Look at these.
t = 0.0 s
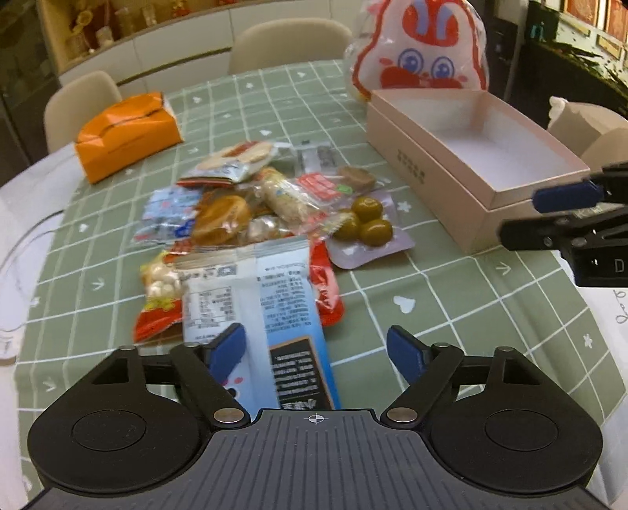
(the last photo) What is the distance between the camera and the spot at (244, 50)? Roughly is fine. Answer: 67 cm.
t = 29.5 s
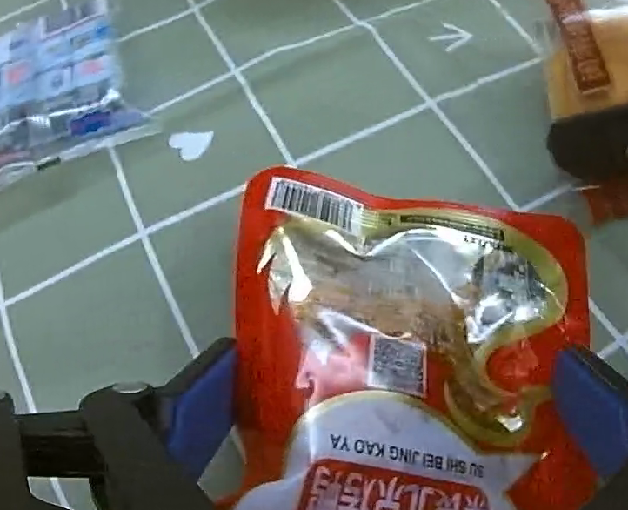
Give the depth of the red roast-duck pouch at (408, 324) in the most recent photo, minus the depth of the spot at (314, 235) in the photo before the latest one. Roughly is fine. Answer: -8 cm.
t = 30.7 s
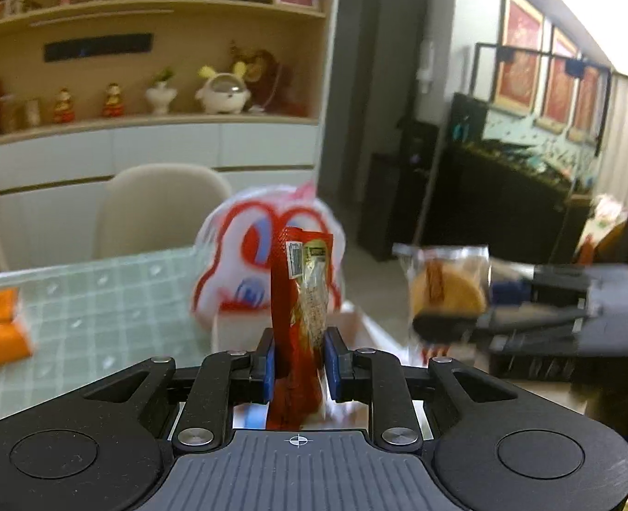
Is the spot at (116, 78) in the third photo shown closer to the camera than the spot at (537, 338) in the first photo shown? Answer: No.
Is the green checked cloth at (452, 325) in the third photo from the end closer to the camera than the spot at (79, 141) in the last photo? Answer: Yes.
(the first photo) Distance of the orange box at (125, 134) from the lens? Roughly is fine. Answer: 31 cm.
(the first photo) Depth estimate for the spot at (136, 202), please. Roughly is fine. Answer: 29 cm.
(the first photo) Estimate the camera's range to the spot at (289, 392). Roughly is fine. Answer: 15 cm.
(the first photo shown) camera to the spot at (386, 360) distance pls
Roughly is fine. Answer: 17 cm.
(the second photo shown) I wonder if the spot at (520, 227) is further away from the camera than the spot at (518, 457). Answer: Yes.
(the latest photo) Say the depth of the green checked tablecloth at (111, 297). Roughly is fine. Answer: 50 cm.
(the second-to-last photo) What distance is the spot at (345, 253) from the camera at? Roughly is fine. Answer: 15 cm.
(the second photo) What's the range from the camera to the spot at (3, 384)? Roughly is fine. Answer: 17 cm.
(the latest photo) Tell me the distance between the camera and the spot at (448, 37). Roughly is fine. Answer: 181 cm.
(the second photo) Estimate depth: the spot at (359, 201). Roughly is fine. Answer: 16 cm.
